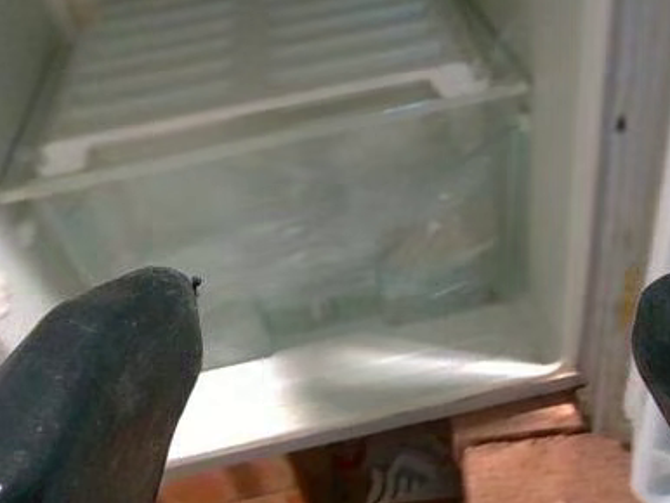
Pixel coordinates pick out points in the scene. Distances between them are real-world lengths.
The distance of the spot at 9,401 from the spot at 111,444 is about 0.011m.
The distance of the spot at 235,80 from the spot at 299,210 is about 0.110m.
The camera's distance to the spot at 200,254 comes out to 0.580m.
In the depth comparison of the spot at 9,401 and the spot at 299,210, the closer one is the spot at 9,401.
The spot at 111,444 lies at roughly 0.071m from the camera.
